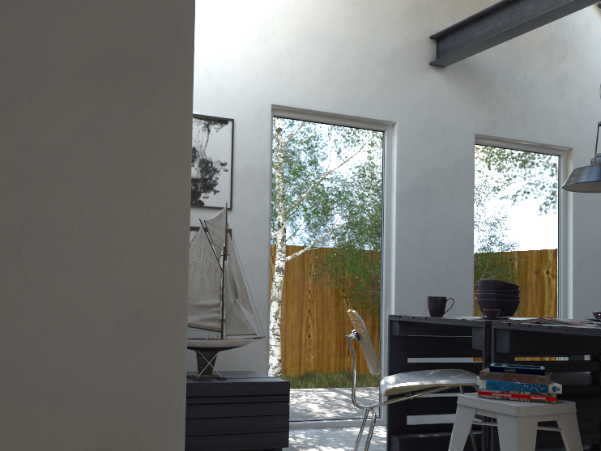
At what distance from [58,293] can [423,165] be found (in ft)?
11.4

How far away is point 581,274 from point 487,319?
8.58 ft

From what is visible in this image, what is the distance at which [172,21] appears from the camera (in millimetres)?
2491

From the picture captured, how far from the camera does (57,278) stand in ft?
7.30

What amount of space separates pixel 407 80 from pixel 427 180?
0.72 meters

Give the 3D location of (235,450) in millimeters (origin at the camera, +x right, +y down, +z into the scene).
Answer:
(-378, 1264, 3900)

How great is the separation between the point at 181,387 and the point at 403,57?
11.5 ft

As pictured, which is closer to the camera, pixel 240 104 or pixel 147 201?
pixel 147 201

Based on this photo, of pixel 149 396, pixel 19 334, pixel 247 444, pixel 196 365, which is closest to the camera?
pixel 19 334

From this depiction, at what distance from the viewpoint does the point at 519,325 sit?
3.24m

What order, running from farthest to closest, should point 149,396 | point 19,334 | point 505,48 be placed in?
point 505,48 > point 149,396 > point 19,334

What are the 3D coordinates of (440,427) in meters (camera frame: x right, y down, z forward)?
(0.80, 1.18, 4.20)

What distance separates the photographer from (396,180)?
511 centimetres

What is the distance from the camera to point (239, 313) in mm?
3965

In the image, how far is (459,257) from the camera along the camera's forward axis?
5.32 m

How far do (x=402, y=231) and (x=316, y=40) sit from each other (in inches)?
56.5

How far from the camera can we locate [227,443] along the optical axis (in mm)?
3678

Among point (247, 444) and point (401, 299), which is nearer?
point (247, 444)

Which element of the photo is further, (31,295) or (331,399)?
(331,399)

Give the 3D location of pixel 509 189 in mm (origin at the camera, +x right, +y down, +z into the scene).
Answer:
(1593, -267, 5693)

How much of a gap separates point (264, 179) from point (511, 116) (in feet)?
7.12

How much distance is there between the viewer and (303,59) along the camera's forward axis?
4.82 m

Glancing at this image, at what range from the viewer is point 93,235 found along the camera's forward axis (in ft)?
7.53
